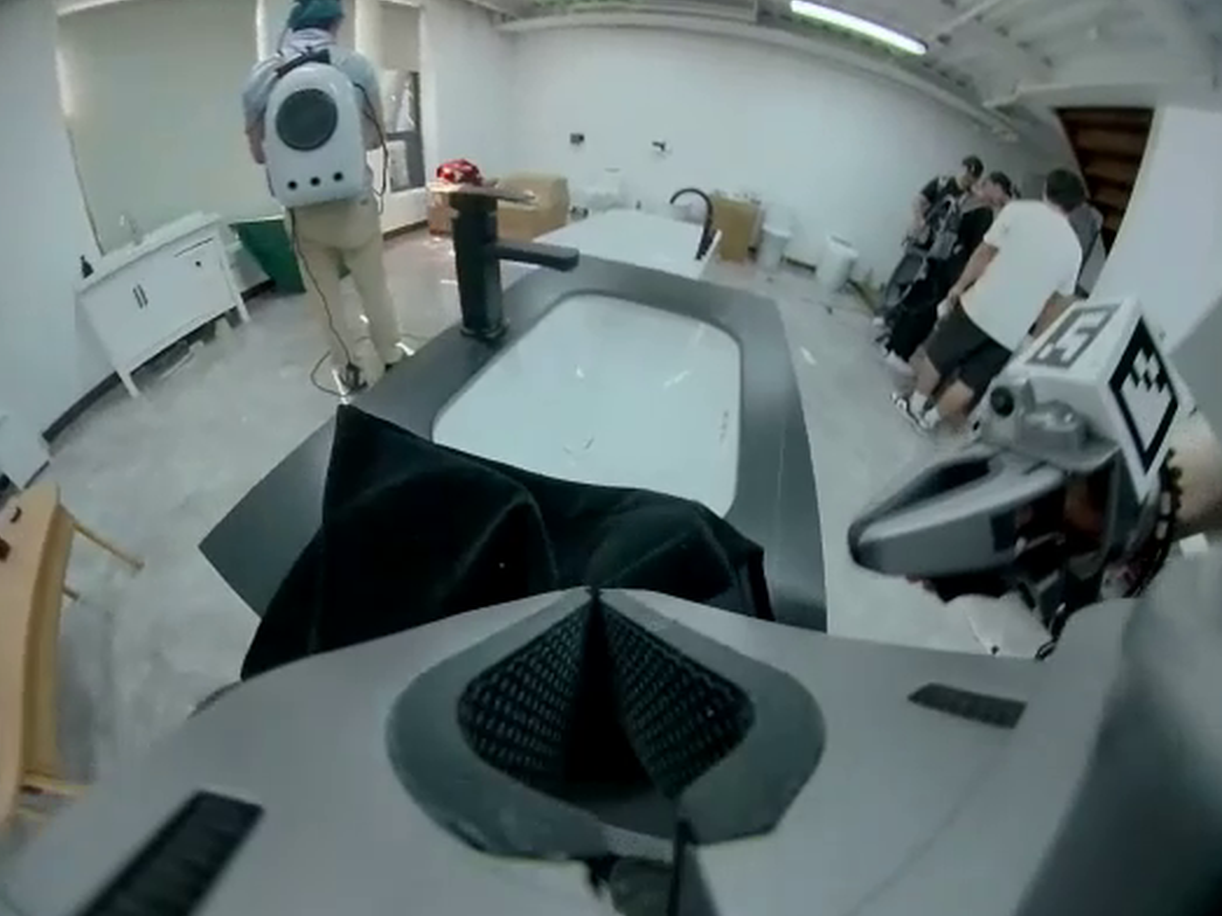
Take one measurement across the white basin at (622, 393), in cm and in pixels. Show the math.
True size ≈ 30.9 cm
Edge pixels: (486, 365), (736, 422)
Apparent size = sqrt((736 - 486)^2 + (422 - 365)^2) = 256 px
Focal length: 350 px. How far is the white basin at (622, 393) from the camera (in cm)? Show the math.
Distance from the camera = focal length * true size / apparent size = 350 * 30.9 / 256 = 42.2 cm
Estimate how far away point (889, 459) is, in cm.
153.8
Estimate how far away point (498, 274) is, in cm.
42.2
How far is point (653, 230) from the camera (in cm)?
187.5
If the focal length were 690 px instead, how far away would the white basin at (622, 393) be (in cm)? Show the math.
Distance from the camera = focal length * true size / apparent size = 690 * 30.9 / 256 = 83.3 cm
